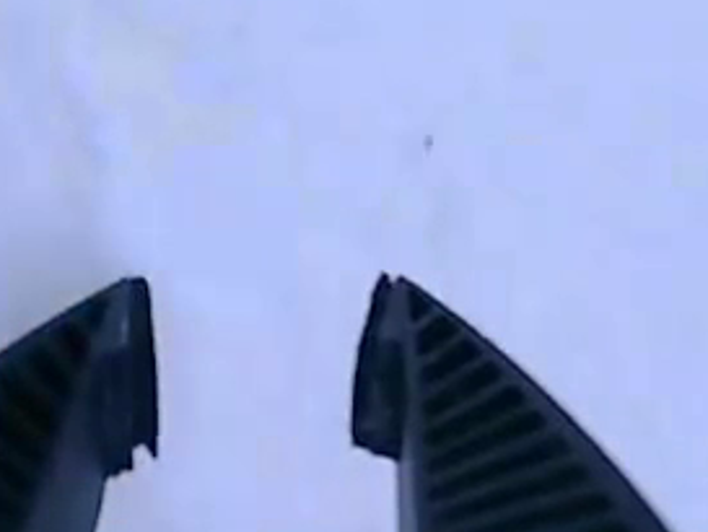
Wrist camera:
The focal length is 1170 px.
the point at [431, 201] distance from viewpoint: 181 mm
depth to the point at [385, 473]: 173 mm
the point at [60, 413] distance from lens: 106 mm
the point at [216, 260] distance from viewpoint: 172 mm
